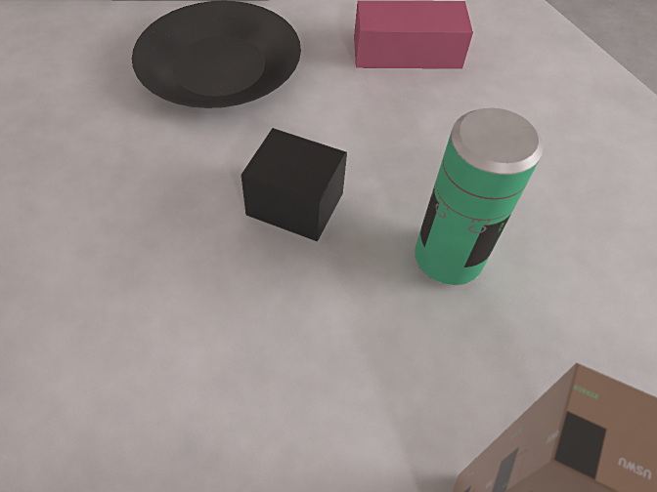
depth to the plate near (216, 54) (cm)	57
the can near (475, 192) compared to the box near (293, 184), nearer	can
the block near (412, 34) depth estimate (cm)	54
